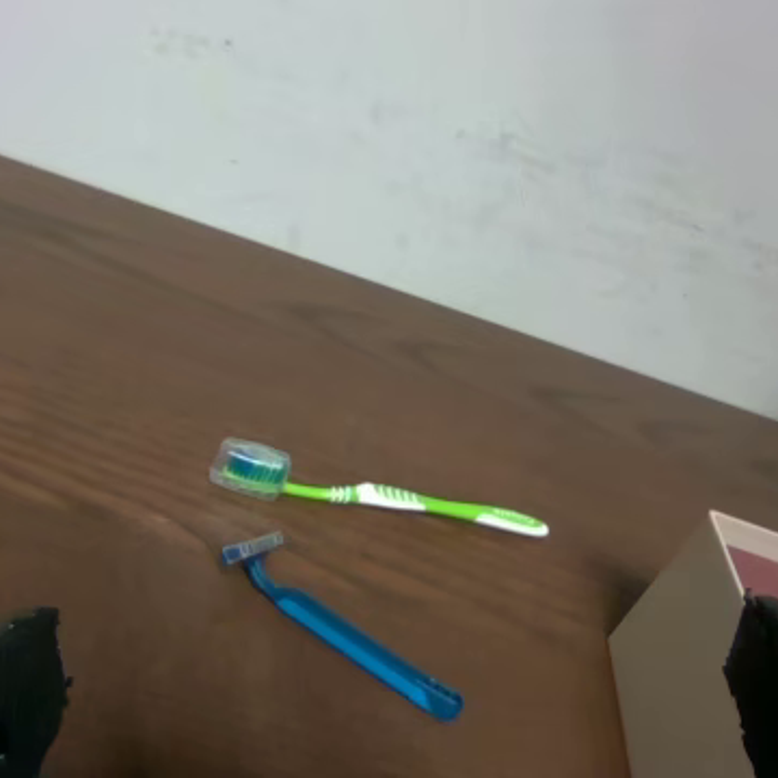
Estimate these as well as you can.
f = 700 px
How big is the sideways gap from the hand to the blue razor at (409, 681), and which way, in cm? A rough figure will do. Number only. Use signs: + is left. -1
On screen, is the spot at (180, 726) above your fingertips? no
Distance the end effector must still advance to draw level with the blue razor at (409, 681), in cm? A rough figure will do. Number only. 13
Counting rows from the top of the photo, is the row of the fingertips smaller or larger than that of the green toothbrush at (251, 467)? larger
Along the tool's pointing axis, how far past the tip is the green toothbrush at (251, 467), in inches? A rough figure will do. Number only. 9
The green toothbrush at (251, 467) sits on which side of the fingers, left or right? left
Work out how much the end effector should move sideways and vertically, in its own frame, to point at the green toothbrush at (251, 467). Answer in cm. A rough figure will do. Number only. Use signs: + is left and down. 6, 11
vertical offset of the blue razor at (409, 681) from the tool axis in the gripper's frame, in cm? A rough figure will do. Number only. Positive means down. 16
